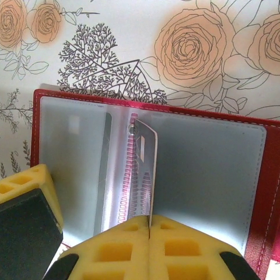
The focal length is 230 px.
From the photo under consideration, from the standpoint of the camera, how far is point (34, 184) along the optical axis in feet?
0.382

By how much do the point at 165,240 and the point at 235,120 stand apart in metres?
0.064

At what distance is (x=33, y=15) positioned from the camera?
0.532 ft

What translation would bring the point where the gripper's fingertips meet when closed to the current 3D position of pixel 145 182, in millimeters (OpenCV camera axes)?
(-1, -13, 28)

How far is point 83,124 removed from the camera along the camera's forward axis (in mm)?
144

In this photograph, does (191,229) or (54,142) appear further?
(54,142)

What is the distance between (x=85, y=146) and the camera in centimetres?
14.4

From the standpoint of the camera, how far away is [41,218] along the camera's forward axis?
0.111 meters

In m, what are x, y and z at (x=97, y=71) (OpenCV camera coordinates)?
(-0.026, -0.042, 0.140)

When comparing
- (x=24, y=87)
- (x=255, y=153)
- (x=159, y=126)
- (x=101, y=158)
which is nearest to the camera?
(x=255, y=153)

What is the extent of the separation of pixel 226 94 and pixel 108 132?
68 millimetres

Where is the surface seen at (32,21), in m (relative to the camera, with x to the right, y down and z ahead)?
(-0.077, -0.085, 0.163)

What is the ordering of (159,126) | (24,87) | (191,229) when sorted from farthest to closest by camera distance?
1. (24,87)
2. (159,126)
3. (191,229)

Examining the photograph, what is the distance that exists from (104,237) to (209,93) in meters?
0.080

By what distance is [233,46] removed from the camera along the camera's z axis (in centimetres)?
10.3

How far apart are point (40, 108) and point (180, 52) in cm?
10.3

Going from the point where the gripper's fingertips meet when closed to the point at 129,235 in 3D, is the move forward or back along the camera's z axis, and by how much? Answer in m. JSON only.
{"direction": "back", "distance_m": 0.020}

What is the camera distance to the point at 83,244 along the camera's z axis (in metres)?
0.069

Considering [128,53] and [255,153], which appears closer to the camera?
[255,153]

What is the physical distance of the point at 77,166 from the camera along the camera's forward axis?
148mm

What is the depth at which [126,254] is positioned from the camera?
2.82 inches

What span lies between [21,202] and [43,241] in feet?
0.090

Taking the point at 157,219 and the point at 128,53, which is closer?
the point at 157,219

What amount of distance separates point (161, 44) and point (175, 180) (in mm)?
72

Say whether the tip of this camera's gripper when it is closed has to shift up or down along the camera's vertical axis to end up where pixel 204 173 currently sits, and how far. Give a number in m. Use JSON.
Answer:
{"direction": "up", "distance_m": 0.019}

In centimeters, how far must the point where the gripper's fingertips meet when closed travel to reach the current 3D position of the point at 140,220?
1.1

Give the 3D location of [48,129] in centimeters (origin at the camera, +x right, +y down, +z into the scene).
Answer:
(-6.3, -0.7, 15.8)
